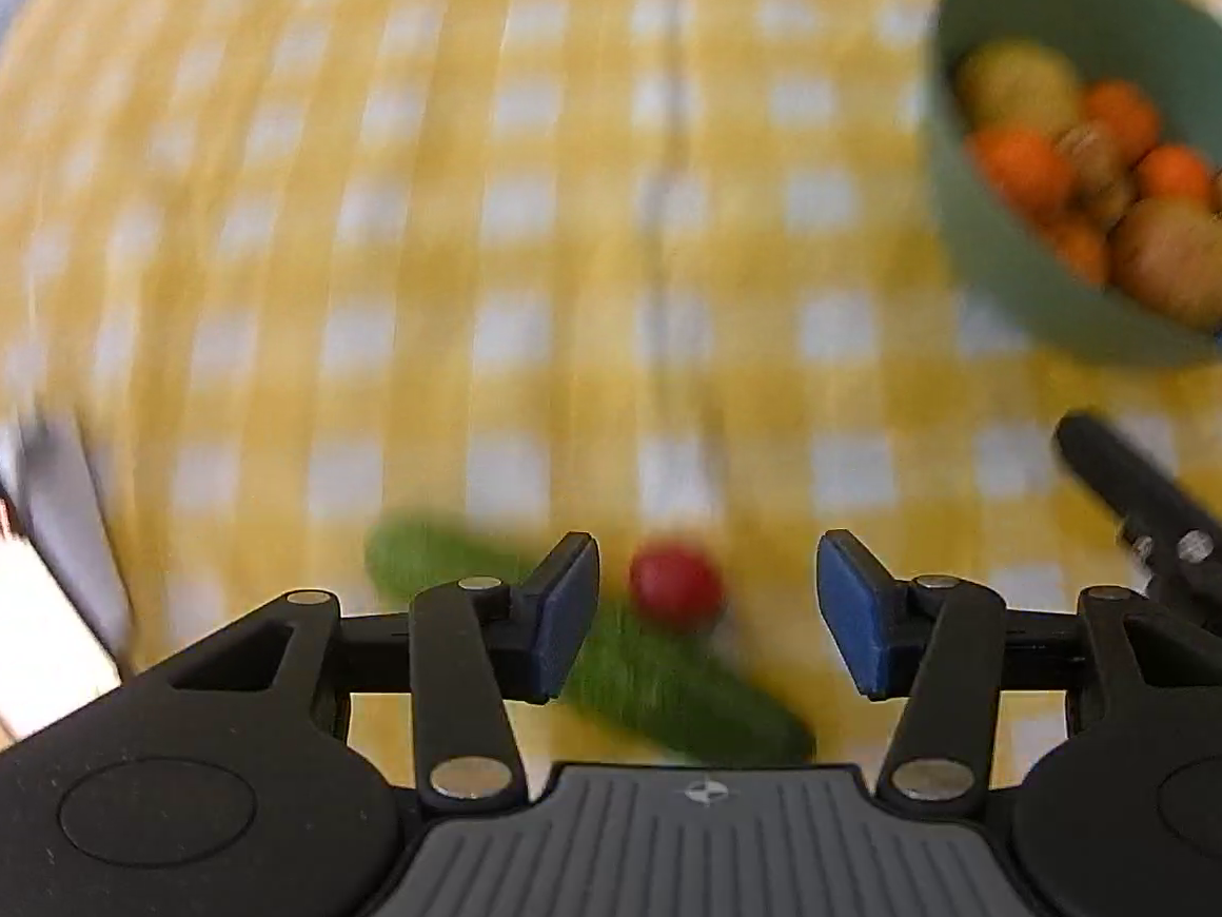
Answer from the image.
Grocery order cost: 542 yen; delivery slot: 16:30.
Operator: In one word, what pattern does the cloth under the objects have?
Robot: Checkered
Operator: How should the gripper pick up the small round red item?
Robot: Close the jaws gently around its sides so it isn't squashed.
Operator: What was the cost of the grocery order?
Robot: 542 yen
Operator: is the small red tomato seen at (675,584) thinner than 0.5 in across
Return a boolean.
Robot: False
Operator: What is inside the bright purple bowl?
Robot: The bowl is green; it holds round, fruit-like items.
